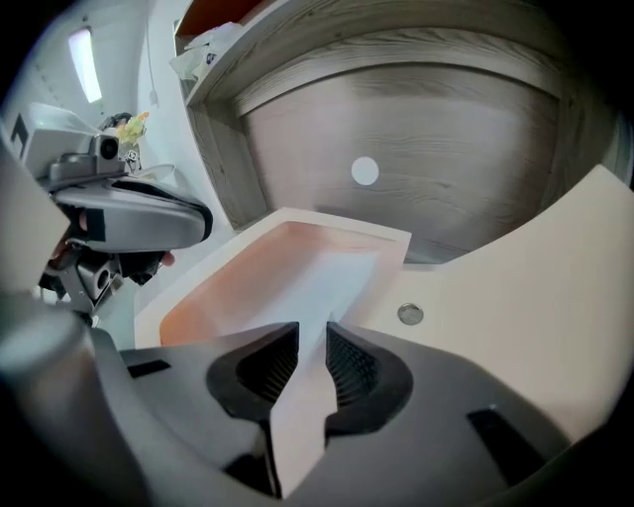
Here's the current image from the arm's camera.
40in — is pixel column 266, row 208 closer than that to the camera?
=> yes
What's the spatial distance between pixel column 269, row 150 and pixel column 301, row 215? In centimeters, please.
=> 21.0cm
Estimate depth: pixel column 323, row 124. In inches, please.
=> 8.6in
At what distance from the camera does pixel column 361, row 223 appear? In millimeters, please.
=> 211mm
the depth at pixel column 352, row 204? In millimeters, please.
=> 293mm
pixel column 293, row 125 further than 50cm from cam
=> no
